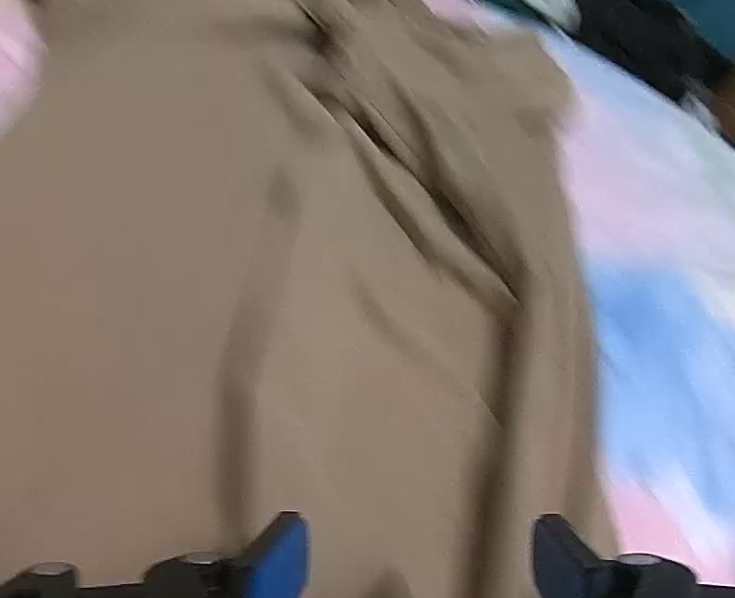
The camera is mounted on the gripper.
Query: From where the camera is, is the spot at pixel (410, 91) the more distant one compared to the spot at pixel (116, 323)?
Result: yes
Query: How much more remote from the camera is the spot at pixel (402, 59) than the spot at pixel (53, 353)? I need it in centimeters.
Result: ~24 cm
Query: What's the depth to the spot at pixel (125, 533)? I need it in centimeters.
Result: ~19 cm
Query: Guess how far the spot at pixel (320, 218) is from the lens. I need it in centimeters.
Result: ~32 cm
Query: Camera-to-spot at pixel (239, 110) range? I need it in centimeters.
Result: ~35 cm
